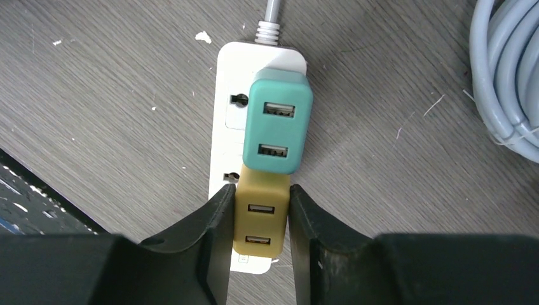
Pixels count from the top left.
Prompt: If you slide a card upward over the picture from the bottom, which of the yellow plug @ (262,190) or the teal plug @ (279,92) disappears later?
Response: the teal plug

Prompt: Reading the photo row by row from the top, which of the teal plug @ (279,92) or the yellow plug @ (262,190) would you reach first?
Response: the teal plug

